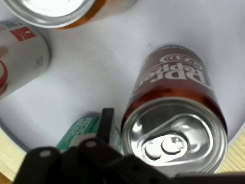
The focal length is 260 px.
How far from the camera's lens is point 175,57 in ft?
0.590

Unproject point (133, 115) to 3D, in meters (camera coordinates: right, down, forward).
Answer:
(0.006, 0.012, 0.137)

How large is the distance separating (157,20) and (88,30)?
60 mm

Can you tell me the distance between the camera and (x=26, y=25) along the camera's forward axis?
0.731 feet

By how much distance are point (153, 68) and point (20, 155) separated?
0.684 ft

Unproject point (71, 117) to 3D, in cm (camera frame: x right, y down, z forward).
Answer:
(-5.1, 2.6, 26.4)

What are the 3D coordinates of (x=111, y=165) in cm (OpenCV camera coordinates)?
(-0.4, 2.6, 9.4)

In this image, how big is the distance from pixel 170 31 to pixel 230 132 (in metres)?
0.103

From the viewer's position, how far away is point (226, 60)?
8.19 inches

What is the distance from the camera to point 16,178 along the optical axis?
0.093 metres

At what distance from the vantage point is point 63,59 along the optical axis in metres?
0.242

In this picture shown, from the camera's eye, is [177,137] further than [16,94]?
No

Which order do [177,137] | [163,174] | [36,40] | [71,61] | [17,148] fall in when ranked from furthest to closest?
[17,148]
[71,61]
[36,40]
[177,137]
[163,174]

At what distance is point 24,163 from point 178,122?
74mm

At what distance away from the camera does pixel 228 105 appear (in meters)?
0.220

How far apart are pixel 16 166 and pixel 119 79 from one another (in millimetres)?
174

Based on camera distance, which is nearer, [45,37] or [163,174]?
[163,174]

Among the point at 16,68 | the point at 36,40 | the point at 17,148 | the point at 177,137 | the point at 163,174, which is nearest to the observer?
the point at 163,174

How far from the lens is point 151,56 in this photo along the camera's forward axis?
20.2cm

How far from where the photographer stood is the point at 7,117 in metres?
0.273

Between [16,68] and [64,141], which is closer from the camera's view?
[16,68]

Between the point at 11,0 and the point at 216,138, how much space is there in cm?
12.1

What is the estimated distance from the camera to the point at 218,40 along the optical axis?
0.670 ft
